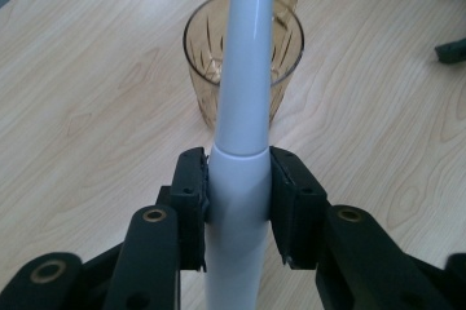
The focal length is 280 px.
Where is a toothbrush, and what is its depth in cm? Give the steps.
Location: (240, 177)
Edges: (211, 153), (270, 156)
Size in the image = sqrt((270 - 211)^2 + (156 - 153)^2) = 59 px
Physical size: about 1.9 cm
Depth = focal length * physical size / size in the image = 280 * 1.9 / 59 = 9.0 cm
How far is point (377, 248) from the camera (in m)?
0.059
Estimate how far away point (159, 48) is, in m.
0.298
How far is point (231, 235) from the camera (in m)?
0.097
